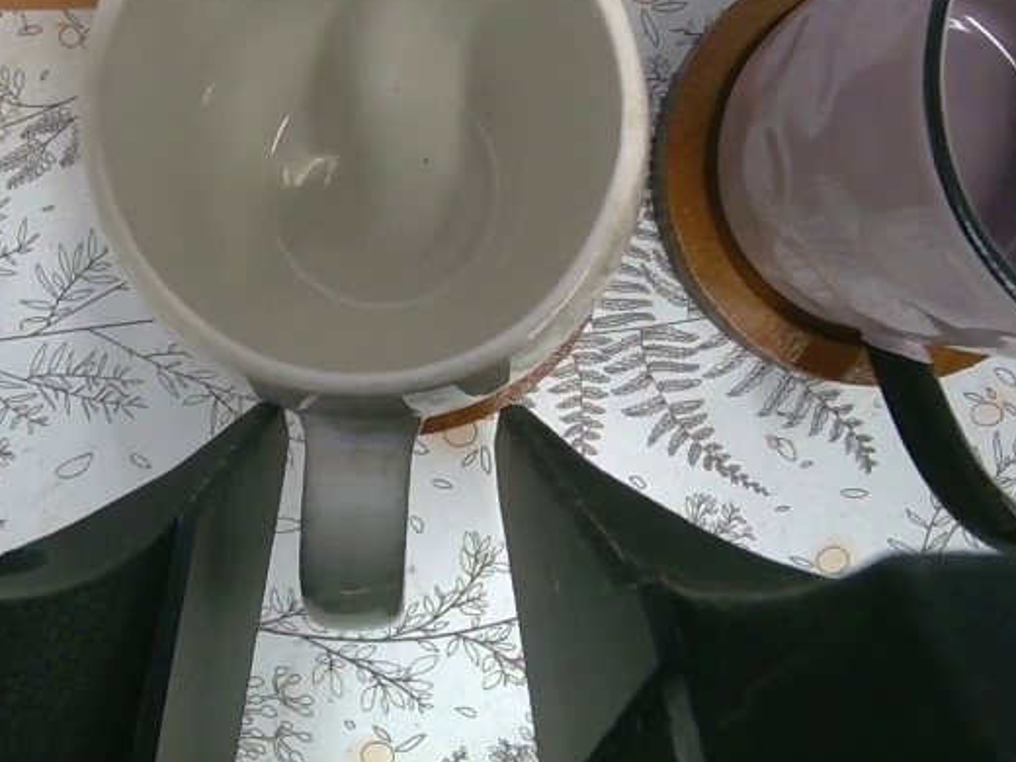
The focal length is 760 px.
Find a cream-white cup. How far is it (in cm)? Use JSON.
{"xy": [366, 114], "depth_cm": 15.6}
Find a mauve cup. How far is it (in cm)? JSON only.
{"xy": [874, 137], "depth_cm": 11.6}
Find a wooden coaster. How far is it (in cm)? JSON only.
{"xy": [712, 266], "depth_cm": 18.7}
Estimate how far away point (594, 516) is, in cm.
8.9
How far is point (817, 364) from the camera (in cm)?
18.8
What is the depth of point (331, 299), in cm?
15.6
